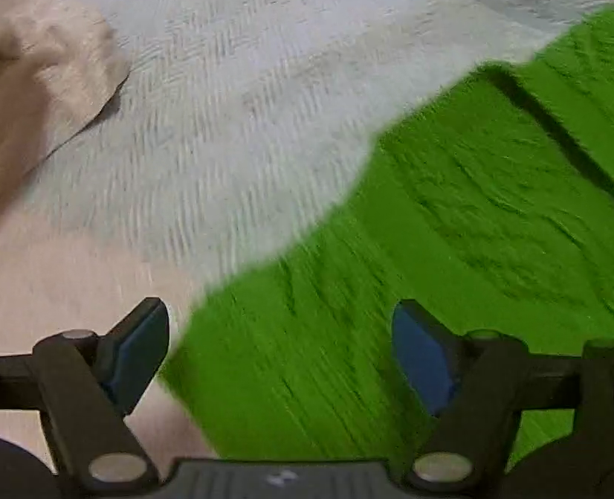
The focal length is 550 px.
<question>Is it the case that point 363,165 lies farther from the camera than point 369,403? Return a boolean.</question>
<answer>true</answer>
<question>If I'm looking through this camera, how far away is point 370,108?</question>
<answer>around 211 millimetres</answer>
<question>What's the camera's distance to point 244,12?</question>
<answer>around 250 millimetres</answer>
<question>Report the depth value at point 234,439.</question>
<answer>around 154 millimetres</answer>
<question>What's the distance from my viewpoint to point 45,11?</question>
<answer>around 275 millimetres</answer>
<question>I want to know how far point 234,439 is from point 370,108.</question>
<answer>around 130 millimetres</answer>
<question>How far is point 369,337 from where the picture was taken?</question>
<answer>around 168 millimetres</answer>
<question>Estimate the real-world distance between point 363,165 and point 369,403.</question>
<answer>around 85 millimetres</answer>
